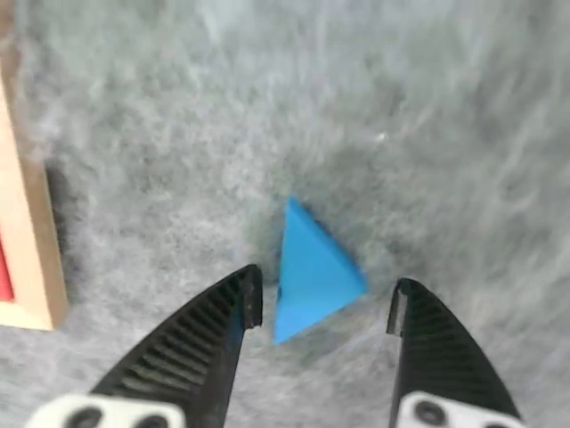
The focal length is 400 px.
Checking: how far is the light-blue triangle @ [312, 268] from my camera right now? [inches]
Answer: 4.4 in
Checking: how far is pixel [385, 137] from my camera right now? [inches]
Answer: 3.8 in
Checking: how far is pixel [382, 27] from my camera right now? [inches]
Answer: 3.4 in
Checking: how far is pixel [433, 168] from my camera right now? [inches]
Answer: 3.9 in
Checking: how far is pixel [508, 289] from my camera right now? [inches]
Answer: 4.6 in
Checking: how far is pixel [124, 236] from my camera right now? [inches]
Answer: 4.5 in
